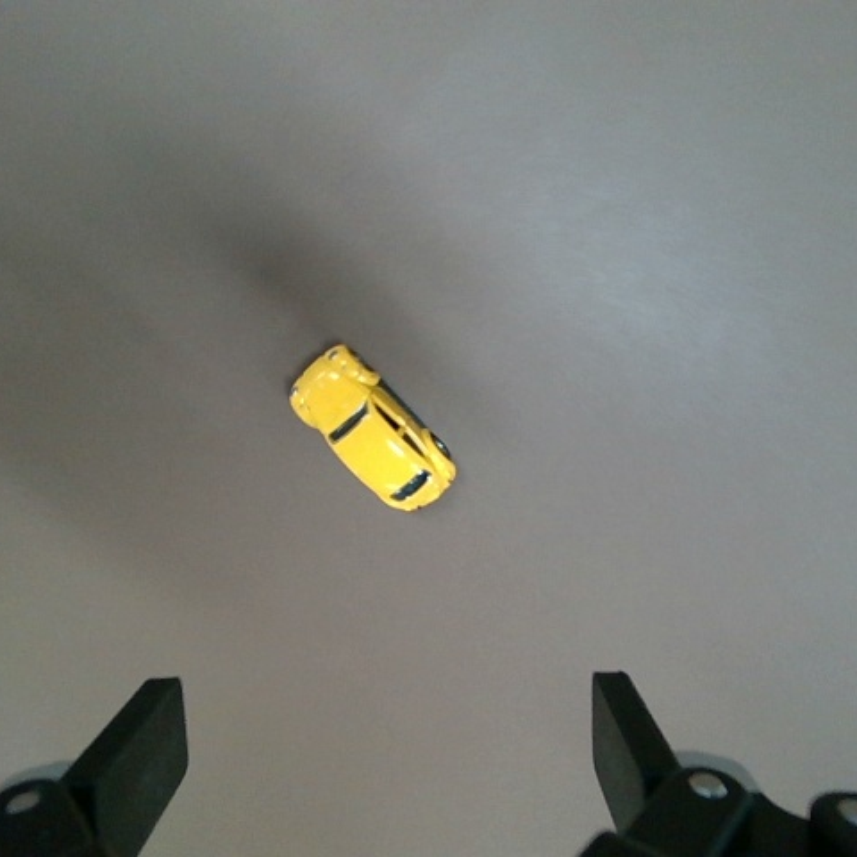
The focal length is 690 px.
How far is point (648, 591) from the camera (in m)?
0.427
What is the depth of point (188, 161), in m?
0.371
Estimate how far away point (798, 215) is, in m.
0.359
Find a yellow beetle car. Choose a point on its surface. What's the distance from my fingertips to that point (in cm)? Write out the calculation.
Where the fingertips would meet: at (391, 682), depth: about 16.4 cm
Yellow beetle car: at (338, 397), depth: about 35.7 cm
Ahead = object depth - fingertip depth = 35.7 - 16.4 = 19.3 cm
Right of the fingertips: about -4.0 cm
Down from the fingertips: about -7.7 cm
Distance = sqrt(ahead^2 + right^2 + down^2) = sqrt(19.3^2 + (-4.0)^2 + (-7.7)^2) = 21.2 cm
